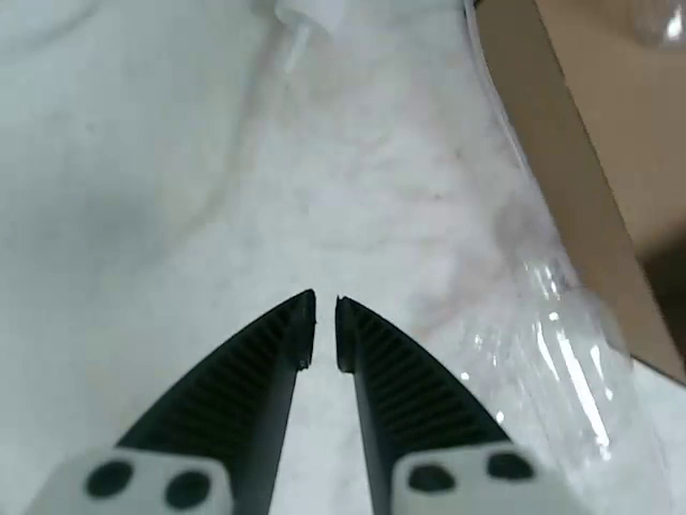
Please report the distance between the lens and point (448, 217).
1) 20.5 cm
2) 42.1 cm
1

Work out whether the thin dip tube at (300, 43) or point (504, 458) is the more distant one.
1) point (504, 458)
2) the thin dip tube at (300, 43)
2

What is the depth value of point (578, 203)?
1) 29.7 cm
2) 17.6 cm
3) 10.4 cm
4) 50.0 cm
2

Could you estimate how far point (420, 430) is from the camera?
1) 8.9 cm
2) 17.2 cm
1

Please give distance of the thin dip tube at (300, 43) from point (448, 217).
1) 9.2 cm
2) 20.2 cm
1

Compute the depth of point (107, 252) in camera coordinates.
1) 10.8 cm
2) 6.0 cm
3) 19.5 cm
3

